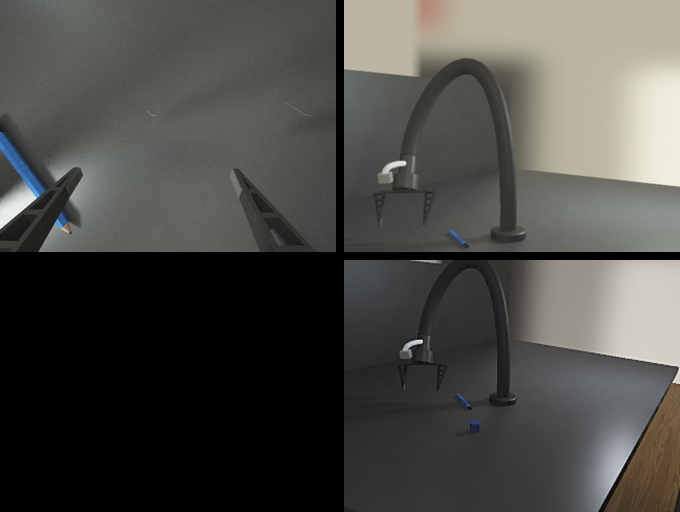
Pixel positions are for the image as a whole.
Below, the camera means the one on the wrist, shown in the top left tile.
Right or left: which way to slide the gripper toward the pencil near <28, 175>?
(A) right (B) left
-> B
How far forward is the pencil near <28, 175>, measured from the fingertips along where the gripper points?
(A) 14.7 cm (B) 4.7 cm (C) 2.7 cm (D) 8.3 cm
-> C
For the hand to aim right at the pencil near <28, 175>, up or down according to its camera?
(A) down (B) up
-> A
